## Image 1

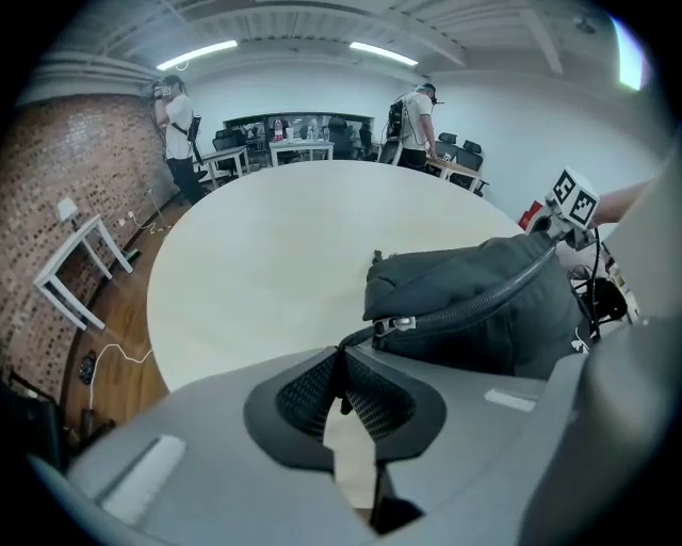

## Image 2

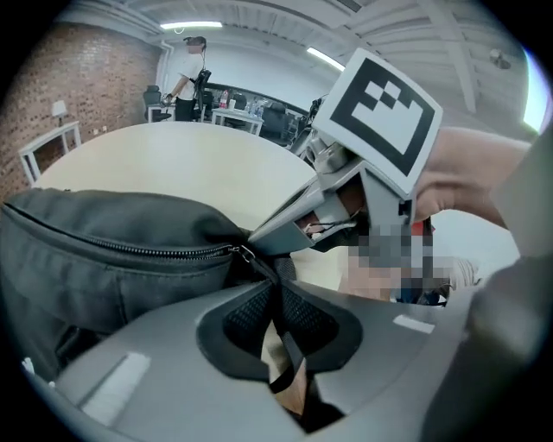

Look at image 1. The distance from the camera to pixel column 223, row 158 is 1.54 meters.
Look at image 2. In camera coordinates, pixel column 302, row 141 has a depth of 1.53 meters.
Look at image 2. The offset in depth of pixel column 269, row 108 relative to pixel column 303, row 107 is -1.11 meters.
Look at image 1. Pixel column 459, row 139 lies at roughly 2.14 meters from the camera.
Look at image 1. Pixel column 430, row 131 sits 1.20 meters from the camera.
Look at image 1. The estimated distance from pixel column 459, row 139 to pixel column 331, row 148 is 2.61 meters.
